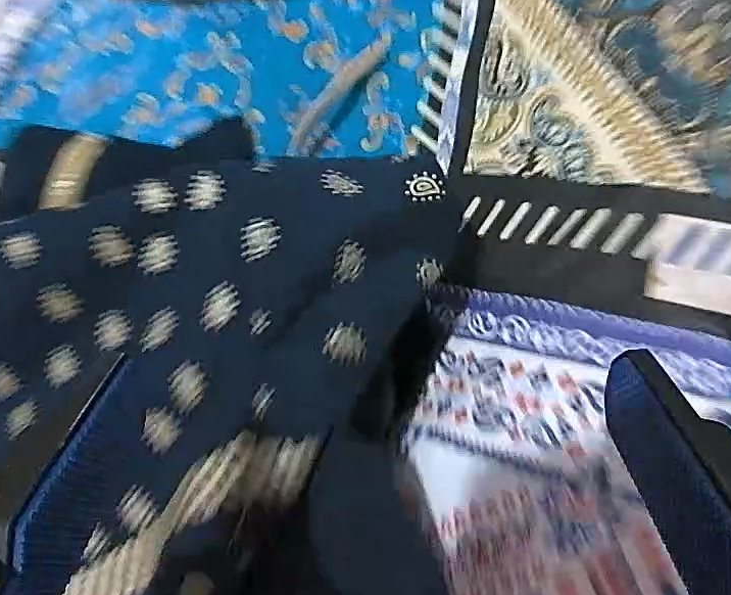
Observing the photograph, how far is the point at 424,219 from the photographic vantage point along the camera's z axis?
194 millimetres

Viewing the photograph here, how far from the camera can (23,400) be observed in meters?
0.19

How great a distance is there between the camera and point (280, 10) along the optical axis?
0.27m

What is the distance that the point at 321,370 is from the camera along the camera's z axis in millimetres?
177

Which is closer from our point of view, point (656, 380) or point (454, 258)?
point (656, 380)

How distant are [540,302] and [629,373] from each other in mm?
89

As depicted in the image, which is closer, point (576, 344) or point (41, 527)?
point (41, 527)

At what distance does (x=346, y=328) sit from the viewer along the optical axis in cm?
18.1

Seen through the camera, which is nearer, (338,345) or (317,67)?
(338,345)

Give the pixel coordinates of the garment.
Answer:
[184,299]

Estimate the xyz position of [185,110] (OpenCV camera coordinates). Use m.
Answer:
(-0.090, -0.090, 0.291)

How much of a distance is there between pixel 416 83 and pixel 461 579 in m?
0.18

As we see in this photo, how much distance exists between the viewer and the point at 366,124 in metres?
0.24

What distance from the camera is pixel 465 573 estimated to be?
17.1 cm

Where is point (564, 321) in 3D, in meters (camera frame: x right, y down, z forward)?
(0.060, 0.009, 0.186)

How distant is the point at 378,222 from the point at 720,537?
0.14 metres

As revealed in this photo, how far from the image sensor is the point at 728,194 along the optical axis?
0.17 m

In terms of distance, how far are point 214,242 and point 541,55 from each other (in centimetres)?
13.2
